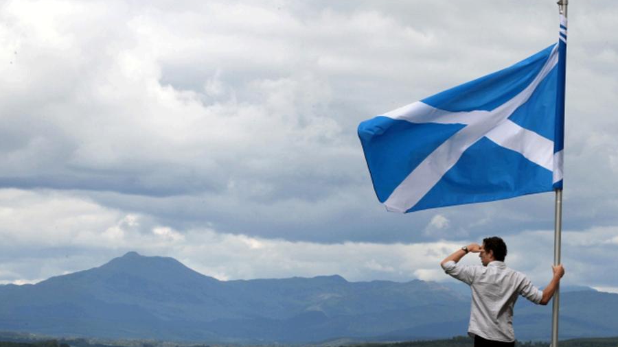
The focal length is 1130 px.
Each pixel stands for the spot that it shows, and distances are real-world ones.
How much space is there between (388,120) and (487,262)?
15.7 ft

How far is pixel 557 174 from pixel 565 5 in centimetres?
301

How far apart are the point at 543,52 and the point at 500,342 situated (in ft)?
20.2

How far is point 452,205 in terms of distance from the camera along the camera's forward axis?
21.2 meters

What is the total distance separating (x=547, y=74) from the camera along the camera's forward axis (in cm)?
2092

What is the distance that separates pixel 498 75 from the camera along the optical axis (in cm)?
2133

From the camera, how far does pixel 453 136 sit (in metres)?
21.5

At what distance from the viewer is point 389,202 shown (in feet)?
69.3

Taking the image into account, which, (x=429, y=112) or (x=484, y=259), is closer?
(x=484, y=259)

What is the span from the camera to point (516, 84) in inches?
835

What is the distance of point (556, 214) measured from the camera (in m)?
19.1

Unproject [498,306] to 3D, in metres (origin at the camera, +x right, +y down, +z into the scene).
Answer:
(2.92, 2.06, 17.41)

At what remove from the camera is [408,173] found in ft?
70.4

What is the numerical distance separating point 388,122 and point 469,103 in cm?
158

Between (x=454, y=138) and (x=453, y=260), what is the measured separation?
4.28 meters

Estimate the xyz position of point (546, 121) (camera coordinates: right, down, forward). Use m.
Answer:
(4.36, -0.95, 20.79)

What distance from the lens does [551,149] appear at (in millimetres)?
20474

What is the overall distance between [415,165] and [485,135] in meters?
1.42

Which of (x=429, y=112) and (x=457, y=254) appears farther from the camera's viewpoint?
(x=429, y=112)

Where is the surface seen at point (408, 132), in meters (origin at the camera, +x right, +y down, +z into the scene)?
(1.90, -0.78, 21.63)
